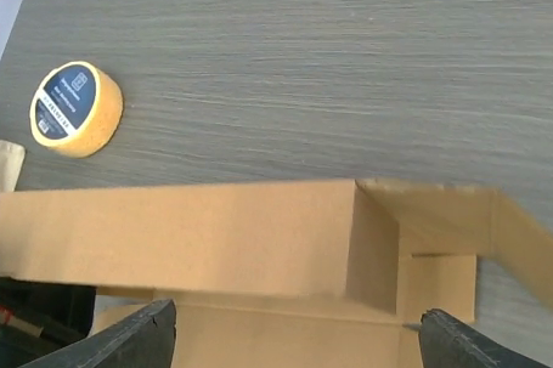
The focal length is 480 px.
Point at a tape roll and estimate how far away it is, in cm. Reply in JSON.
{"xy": [77, 103], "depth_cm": 53.1}
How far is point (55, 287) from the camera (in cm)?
35.0
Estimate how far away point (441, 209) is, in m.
0.251
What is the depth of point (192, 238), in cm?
25.8
